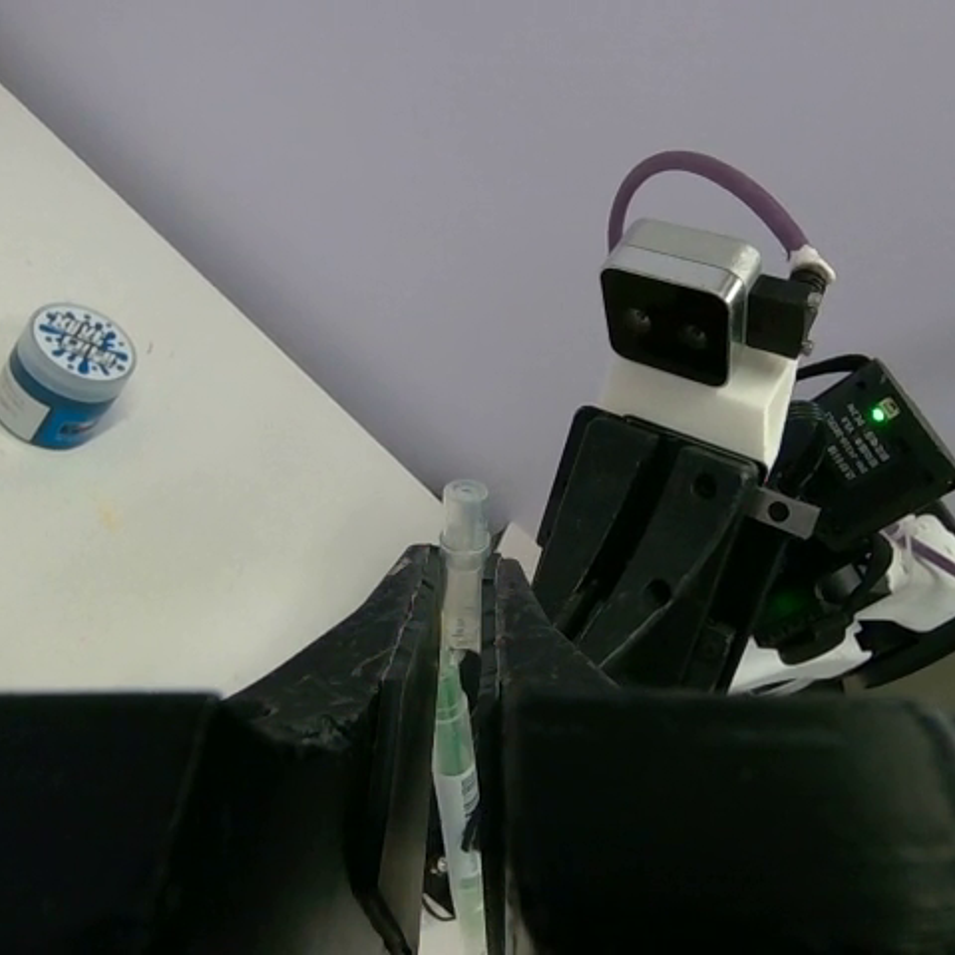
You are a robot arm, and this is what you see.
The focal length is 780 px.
At full length, the blue-white tin measures close to 90 mm.
From the lens, the blue-white tin is about 460 mm away.
